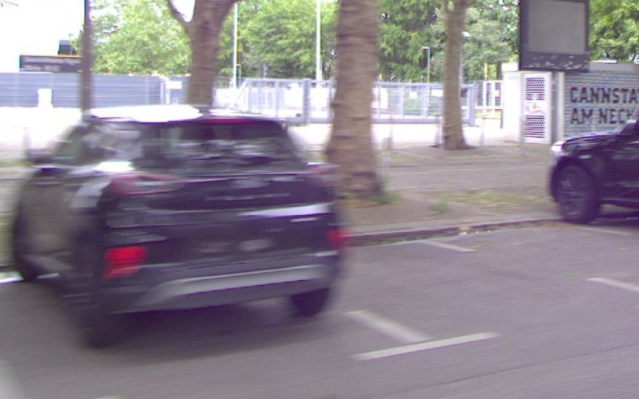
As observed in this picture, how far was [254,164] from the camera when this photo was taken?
5.25 metres

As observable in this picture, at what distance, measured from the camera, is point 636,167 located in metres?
10.2

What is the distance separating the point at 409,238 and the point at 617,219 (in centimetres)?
326

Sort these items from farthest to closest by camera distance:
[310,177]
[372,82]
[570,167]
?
[372,82]
[570,167]
[310,177]

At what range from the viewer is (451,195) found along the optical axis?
1230cm

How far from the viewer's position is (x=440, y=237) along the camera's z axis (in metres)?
9.41

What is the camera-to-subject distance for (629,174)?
10.1m

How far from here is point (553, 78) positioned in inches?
995

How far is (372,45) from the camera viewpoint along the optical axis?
38.2 feet

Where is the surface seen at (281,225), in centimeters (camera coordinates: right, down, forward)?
(-24, 15, 532)

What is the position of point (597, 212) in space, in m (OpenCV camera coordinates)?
(3.99, 0.20, 11.41)

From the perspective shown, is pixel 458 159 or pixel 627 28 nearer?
pixel 458 159

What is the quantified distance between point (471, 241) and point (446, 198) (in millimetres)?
2660

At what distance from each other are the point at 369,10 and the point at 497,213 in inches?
131

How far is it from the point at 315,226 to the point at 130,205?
1.23 meters

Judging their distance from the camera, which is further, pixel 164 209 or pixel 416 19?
pixel 416 19

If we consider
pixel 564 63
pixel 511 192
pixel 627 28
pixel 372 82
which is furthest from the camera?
pixel 627 28

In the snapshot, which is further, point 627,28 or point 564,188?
point 627,28

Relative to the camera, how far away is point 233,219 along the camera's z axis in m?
5.04

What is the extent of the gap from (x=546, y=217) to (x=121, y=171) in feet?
24.7

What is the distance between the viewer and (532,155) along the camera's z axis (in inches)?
763

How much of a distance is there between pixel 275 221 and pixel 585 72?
22651mm

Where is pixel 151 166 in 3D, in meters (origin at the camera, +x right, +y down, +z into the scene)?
(-1.02, -0.20, 4.99)
